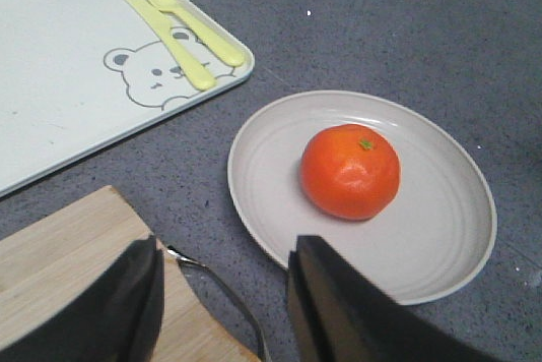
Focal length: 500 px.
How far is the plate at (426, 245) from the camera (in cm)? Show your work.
Actual size: about 19.6 cm
Edges: (231, 151), (495, 233)
Apparent size = sqrt((495 - 231)^2 + (233 - 151)^2) = 276 px
Depth = focal length * actual size / apparent size = 500 * 19.6 / 276 = 35.5 cm
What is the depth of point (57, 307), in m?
0.30
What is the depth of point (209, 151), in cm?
41.7
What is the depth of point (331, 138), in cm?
36.0
